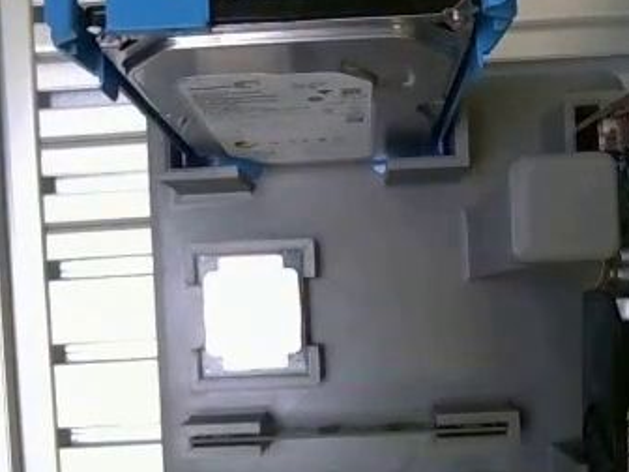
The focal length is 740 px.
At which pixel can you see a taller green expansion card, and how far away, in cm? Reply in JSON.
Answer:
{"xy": [624, 366], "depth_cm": 25.5}

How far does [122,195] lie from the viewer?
35.3cm

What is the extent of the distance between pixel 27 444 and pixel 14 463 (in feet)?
0.036

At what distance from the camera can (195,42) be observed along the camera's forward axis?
0.198 meters

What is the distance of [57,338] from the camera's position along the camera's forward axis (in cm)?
34.8

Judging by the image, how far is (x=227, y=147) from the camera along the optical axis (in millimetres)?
300

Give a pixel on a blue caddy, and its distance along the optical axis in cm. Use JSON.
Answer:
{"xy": [283, 66], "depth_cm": 21.3}

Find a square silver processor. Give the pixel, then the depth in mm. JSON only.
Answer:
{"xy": [253, 317], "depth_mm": 320}

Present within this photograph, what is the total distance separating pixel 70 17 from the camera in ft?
0.611

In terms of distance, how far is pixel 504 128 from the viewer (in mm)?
336

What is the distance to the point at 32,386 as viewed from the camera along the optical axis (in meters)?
0.347

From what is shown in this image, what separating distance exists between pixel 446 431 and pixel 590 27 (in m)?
0.198

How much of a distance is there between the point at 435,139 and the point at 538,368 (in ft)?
0.369

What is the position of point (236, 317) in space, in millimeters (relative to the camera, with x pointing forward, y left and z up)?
(321, 34, -36)

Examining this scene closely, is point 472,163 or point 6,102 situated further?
point 6,102

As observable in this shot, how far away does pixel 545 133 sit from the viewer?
33.2 centimetres

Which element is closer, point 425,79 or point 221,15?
point 221,15

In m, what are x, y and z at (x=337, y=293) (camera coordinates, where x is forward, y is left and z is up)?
(0.332, -0.011, -0.026)

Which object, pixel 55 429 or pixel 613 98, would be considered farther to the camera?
pixel 55 429

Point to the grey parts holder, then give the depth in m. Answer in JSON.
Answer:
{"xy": [380, 328], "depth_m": 0.329}

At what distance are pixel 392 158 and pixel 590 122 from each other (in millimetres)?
85
